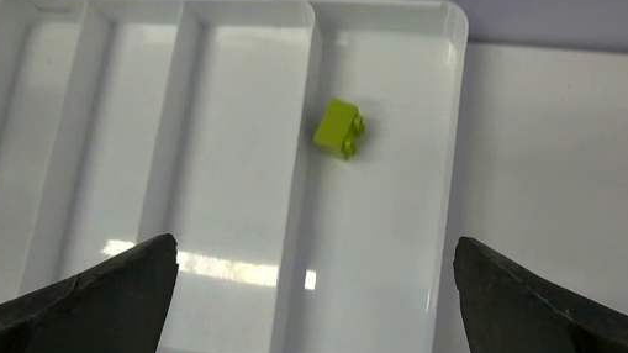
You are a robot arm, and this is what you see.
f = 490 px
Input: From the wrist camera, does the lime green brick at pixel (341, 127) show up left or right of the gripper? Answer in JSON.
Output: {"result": "right"}
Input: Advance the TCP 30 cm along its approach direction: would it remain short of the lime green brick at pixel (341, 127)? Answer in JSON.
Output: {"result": false}
